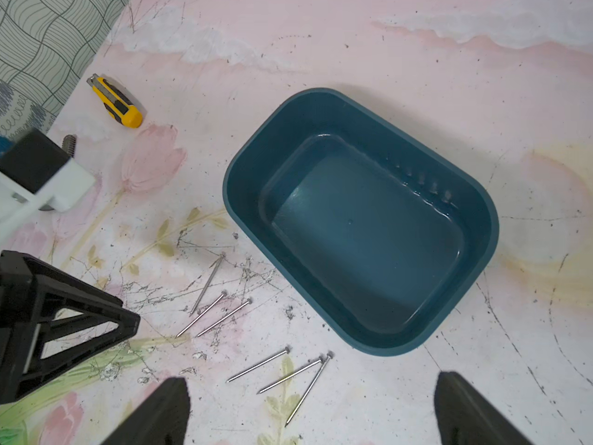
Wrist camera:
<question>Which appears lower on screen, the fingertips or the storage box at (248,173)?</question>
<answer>the fingertips</answer>
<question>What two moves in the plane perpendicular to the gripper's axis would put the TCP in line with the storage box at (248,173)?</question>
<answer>left 7.0 centimetres; down 3.3 centimetres</answer>
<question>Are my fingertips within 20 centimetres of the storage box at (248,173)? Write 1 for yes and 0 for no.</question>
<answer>0</answer>
